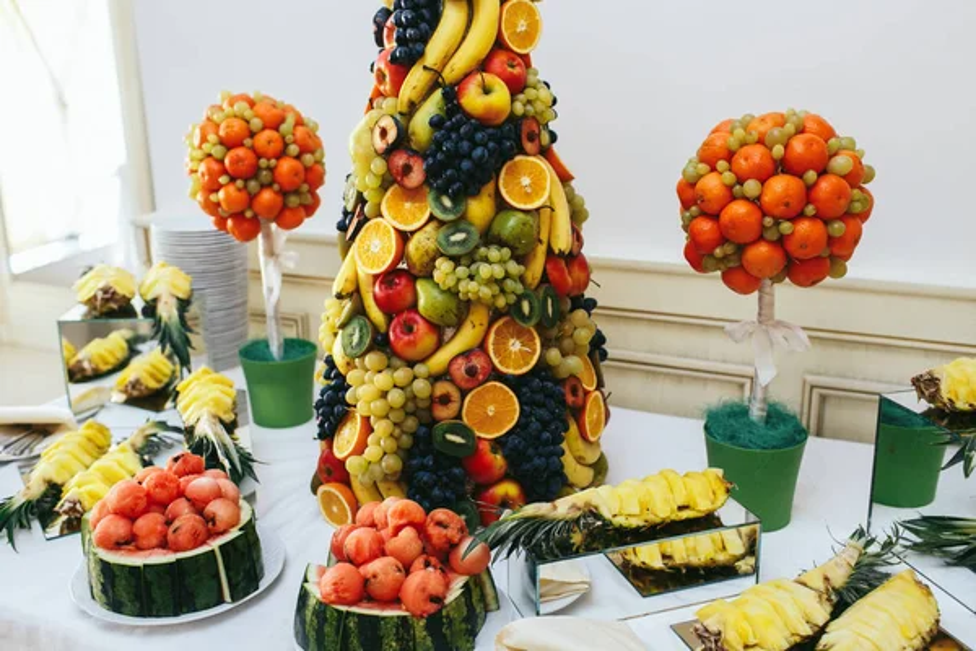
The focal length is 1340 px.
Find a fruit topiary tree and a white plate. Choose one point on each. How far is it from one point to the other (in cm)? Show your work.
Fruit topiary tree: pixel (775, 217), depth ≈ 168.4 cm
White plate: pixel (114, 617), depth ≈ 162.8 cm
Difference across the image ≈ 94.9 cm
Depth difference = 168.4 - 162.8 = 5.6 cm
Total distance = √(difference across the image² + depth difference²) = √(94.9² + 5.6²) = 95.1 cm
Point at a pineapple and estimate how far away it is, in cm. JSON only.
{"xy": [609, 515], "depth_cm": 164.0}
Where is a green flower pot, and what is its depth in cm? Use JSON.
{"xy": [760, 477], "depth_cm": 180.9}
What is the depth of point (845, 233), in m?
1.697
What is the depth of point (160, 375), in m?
2.185
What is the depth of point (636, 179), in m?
2.255
